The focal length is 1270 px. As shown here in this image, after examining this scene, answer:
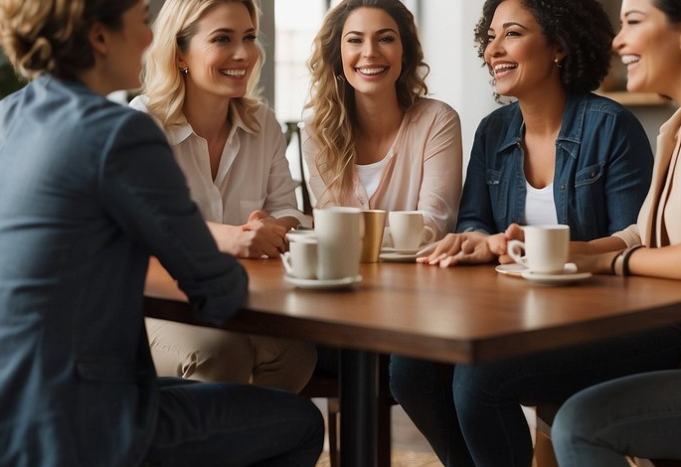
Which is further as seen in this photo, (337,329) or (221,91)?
(221,91)

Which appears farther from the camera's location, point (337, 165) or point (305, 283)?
point (337, 165)

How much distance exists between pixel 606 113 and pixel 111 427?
1298mm

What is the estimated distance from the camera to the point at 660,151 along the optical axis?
2.05 m

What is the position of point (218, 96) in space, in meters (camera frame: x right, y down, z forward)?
(-0.25, -0.28, 2.58)

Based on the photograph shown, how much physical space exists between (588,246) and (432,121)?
0.64 m

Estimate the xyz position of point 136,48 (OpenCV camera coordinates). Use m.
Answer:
(-0.28, -0.25, 1.71)

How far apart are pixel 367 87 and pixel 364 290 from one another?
1011 mm

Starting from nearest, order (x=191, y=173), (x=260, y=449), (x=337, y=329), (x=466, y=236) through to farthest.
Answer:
(x=337, y=329), (x=260, y=449), (x=466, y=236), (x=191, y=173)

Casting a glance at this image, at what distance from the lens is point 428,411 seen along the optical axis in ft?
7.94

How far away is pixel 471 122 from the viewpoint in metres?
6.65

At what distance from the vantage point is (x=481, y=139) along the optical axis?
2.57 metres

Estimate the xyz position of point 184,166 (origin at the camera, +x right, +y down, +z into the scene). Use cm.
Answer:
(-31, -13, 251)

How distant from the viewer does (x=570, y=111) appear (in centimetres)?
250

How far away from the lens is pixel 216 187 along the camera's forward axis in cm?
257

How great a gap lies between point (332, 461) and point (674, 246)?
1214mm

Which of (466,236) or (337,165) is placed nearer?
(466,236)

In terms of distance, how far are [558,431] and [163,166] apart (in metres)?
0.68

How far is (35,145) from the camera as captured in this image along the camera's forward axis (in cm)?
155

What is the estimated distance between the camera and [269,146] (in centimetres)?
267

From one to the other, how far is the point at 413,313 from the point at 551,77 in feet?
3.72

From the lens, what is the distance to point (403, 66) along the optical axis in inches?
110

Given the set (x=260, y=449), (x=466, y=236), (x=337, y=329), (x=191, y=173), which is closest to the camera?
(x=337, y=329)
